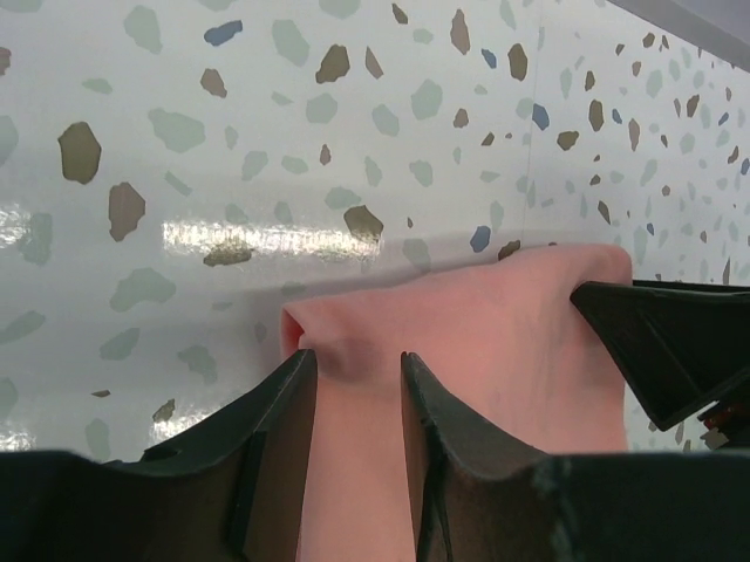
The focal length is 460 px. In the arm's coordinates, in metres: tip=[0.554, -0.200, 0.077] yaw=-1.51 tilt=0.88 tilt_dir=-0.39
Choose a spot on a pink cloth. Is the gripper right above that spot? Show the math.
Pink cloth: pixel (498, 330)
Going straight down, the gripper lands at: (340, 351)
Offset right in the picture: about 0.074 m
Offset up in the picture: about 0.001 m
Picture right, in the arm's axes = (cos(yaw), sin(yaw)) = (cos(-1.51), sin(-1.51)) = (0.061, -0.998)
Picture up, in the arm's axes = (-sin(yaw), cos(yaw)) = (0.998, 0.061)
Move = offset right * picture right + offset up * picture up = 0.074 * (0.061, -0.998) + 0.001 * (0.998, 0.061) = (0.006, -0.074) m
Target = tip + move = (0.554, -0.200) + (0.006, -0.074) = (0.560, -0.274) m
Length of the move = sqrt(0.006^2 + (-0.074)^2) = 0.074 m
Lined up (within 0.02 m)? 0.074 >= 0.02, so no
